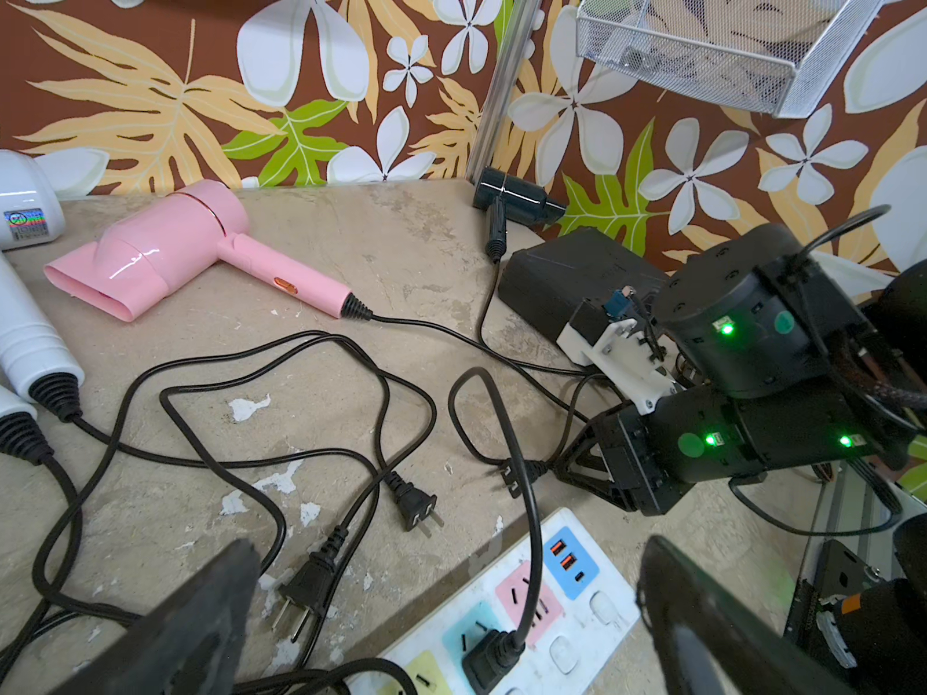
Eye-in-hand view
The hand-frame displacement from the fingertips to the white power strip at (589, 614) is 8.8 cm to the right, 17.1 cm down and 8.6 cm forward.
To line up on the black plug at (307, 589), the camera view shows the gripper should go down.
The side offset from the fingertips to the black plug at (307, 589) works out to 8.4 cm to the left.
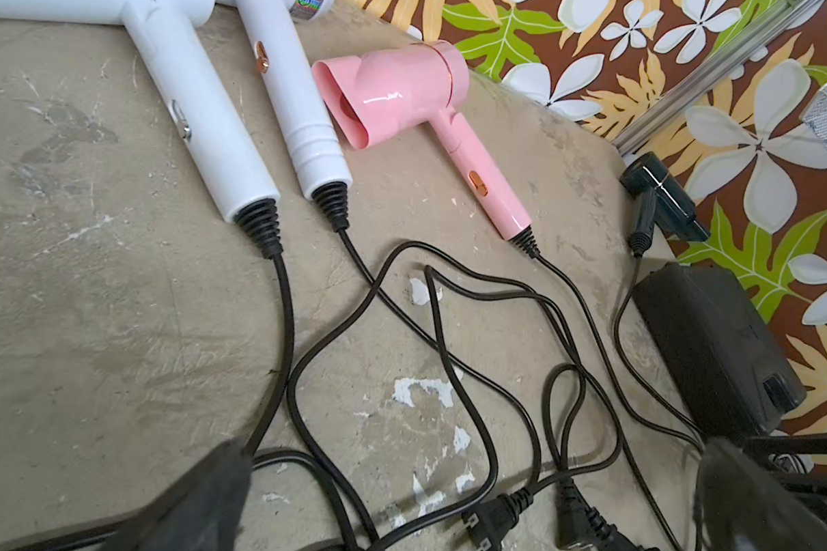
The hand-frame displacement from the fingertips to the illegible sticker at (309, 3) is 14.1 cm to the left, 5.8 cm up and 35.0 cm forward.
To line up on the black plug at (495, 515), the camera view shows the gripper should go down.
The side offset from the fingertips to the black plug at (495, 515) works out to 0.9 cm to the right.
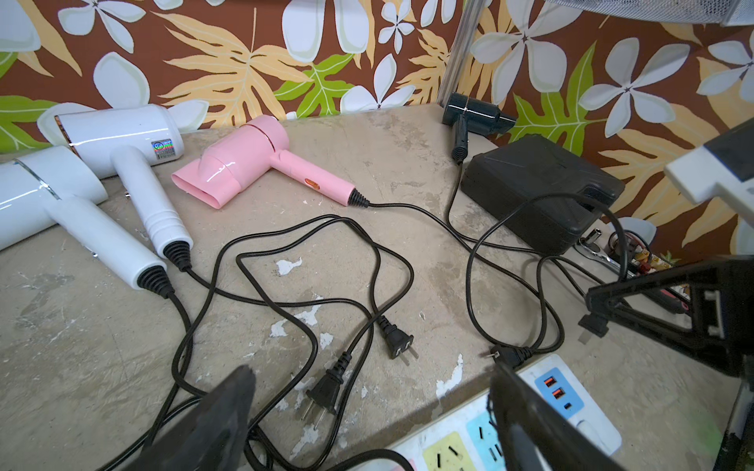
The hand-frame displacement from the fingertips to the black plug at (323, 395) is 4.3 cm to the left, 12.8 cm down and 7.8 cm forward.
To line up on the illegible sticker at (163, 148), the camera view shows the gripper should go up.
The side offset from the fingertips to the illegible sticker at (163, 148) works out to 29.5 cm to the left.
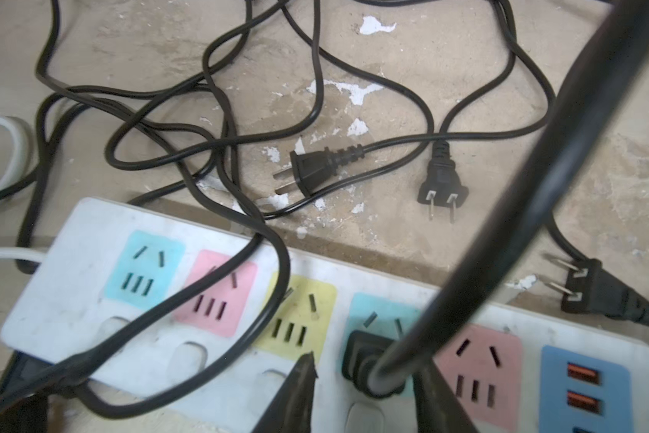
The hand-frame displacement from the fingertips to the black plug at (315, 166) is 2.9 cm to the left, 4.4 cm up and 9.3 cm forward.
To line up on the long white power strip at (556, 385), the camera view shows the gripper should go down.
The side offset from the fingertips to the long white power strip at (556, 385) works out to 8.0 cm to the right.
